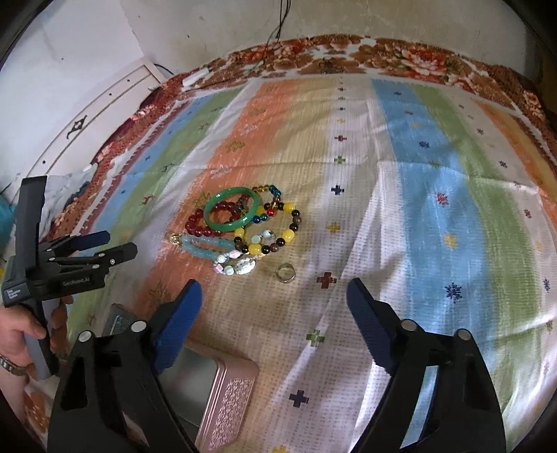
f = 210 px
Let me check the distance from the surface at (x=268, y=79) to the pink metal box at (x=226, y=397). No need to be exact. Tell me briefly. Best guess: 75 cm.
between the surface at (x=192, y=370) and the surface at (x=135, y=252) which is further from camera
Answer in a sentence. That would be the surface at (x=135, y=252).
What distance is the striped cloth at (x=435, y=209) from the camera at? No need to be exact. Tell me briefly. About 21 cm.
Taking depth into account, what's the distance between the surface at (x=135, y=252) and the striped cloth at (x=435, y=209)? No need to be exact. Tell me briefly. roughly 35 cm
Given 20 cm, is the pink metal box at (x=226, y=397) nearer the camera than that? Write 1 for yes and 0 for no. 1
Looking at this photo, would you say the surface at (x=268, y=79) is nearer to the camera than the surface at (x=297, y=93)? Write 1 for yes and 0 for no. 0
